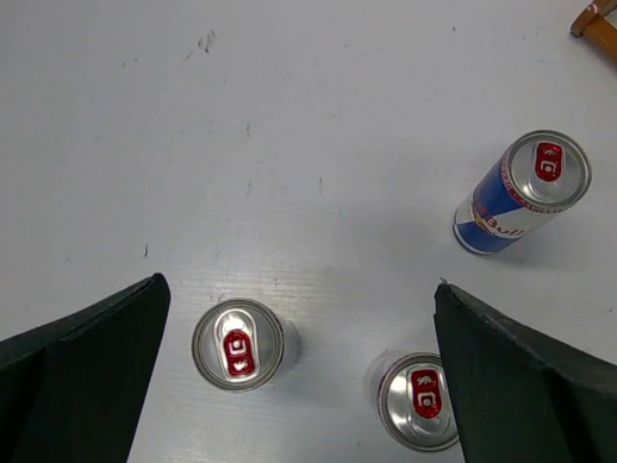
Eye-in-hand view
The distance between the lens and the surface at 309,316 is 39.2 cm.
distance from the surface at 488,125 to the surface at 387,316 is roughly 20.1 cm
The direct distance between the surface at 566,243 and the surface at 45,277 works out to 45.6 cm.
